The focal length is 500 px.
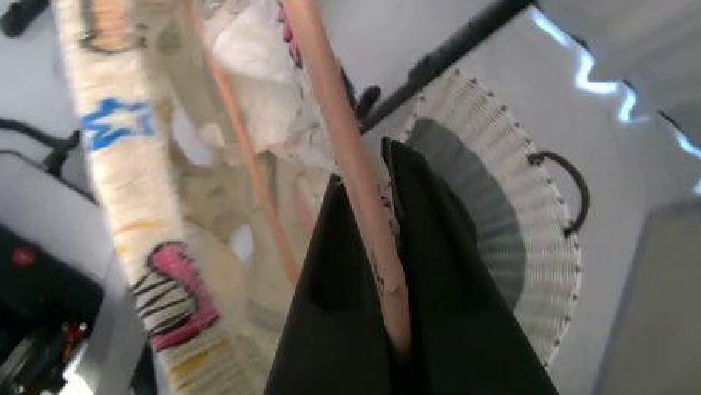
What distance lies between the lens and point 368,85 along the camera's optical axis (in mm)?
1293

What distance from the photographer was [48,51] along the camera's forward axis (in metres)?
1.026

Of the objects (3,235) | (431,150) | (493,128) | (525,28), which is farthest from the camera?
(525,28)

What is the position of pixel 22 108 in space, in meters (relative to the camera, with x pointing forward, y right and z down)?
(0.994, -0.678, -0.183)

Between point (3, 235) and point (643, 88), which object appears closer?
point (3, 235)

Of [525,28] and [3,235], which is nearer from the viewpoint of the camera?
[3,235]

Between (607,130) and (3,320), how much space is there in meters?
1.573

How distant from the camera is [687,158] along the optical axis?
1.609m

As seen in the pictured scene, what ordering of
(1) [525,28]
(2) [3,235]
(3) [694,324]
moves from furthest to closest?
(1) [525,28], (3) [694,324], (2) [3,235]

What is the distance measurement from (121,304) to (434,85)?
626mm

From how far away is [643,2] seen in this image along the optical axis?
1.301 m

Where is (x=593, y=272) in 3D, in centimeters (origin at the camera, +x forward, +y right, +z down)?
(144.1, 68.5, 20.9)

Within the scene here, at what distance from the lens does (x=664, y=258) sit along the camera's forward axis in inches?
55.92

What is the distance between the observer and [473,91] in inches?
34.86

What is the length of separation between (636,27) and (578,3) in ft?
0.549

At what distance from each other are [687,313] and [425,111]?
90.7cm

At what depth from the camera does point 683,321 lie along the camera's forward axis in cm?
128.5

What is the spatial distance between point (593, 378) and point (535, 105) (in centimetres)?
77.1

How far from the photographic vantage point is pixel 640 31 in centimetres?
135.4

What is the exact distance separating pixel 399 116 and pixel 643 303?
100.1cm

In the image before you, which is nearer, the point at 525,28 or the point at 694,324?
the point at 694,324

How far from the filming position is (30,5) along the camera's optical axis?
0.998 meters

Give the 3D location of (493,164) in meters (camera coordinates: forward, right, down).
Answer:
(0.975, 0.275, -0.066)
